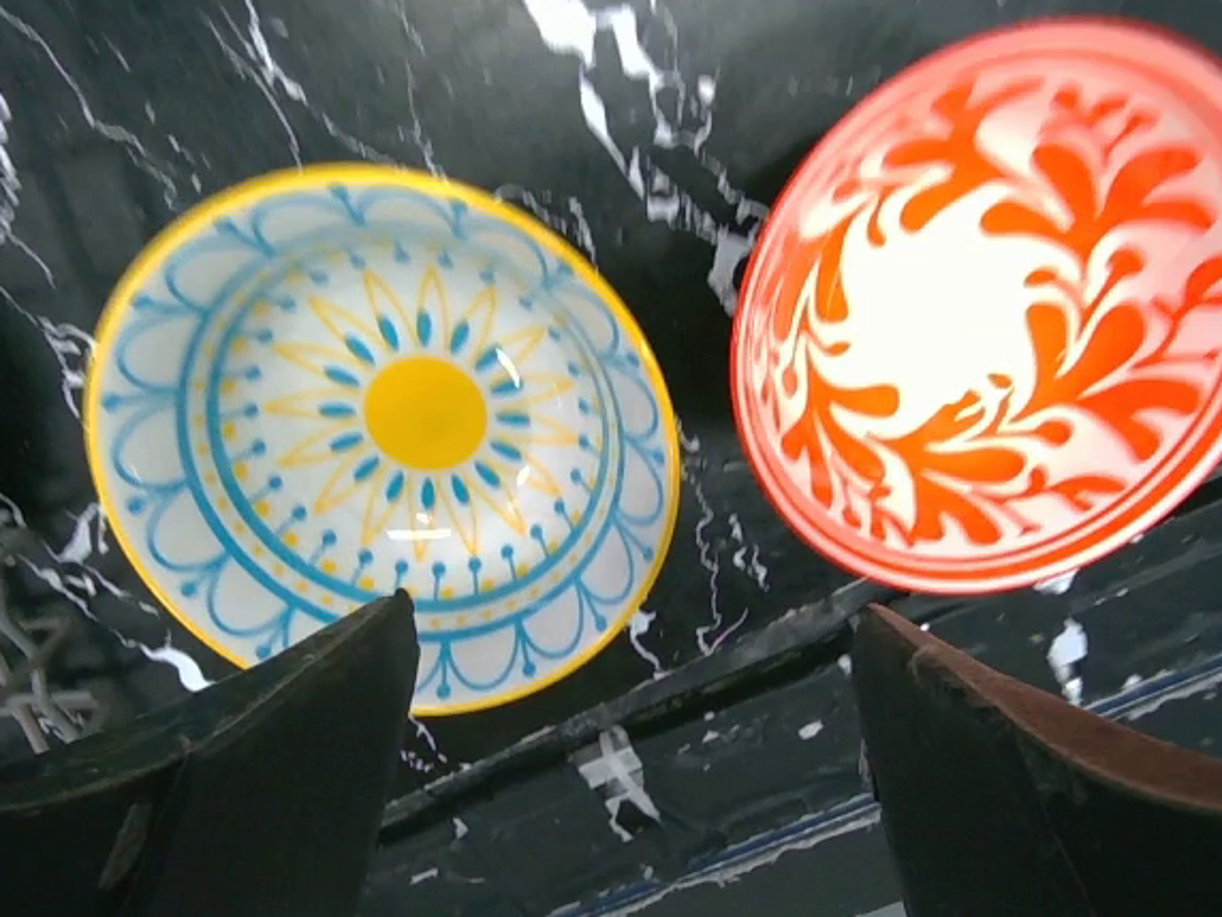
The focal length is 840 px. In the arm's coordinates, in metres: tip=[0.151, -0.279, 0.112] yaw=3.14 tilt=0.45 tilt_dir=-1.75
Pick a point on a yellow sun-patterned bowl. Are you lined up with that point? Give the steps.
Yellow sun-patterned bowl: pixel (364, 390)
Going straight down, the gripper lands at: (616, 503)
Error right in the picture ≈ -0.062 m
Error up in the picture ≈ 0.019 m
Picture right, in the arm's axes = (cos(yaw), sin(yaw)) = (cos(3.14), sin(3.14)) = (-1.000, 0.002)
Picture up, in the arm's axes = (-sin(yaw), cos(yaw)) = (-0.002, -1.000)
Move = error right * picture right + error up * picture up = -0.062 * (-1.000, 0.002) + 0.019 * (-0.002, -1.000) = (0.062, -0.019) m
Goal = tip + move = (0.151, -0.279) + (0.062, -0.019) = (0.213, -0.298) m
Length of the move = sqrt(0.062^2 + (-0.019)^2) = 0.065 m
Lined up (within 0.02 m)? 0.065 >= 0.02, so no
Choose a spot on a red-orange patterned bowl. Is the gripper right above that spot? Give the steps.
Red-orange patterned bowl: pixel (1024, 278)
Going straight down, the gripper lands at: (616, 503)
Error right in the picture ≈ 0.101 m
Error up in the picture ≈ 0.045 m
Picture right, in the arm's axes = (cos(yaw), sin(yaw)) = (cos(3.14), sin(3.14)) = (-1.000, 0.002)
Picture up, in the arm's axes = (-sin(yaw), cos(yaw)) = (-0.002, -1.000)
Move = error right * picture right + error up * picture up = 0.101 * (-1.000, 0.002) + 0.045 * (-0.002, -1.000) = (-0.101, -0.045) m
Goal = tip + move = (0.151, -0.279) + (-0.101, -0.045) = (0.050, -0.324) m
Length of the move = sqrt((-0.101)^2 + (-0.045)^2) = 0.111 m
Lined up (within 0.02 m)? 0.111 >= 0.02, so no
